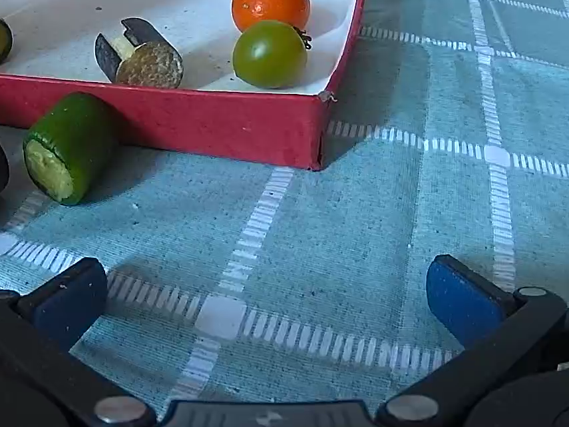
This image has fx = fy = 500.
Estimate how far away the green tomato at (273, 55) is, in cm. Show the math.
Physical size ≈ 3.4 cm
Edges: (235, 43), (304, 66)
Size in the image = sqrt((304 - 235)^2 + (66 - 43)^2) = 73 px
Depth = focal length * physical size / size in the image = 500 * 3.4 / 73 = 23.3 cm
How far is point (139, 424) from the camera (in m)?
0.054
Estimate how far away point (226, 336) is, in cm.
13.7
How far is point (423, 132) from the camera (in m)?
0.215
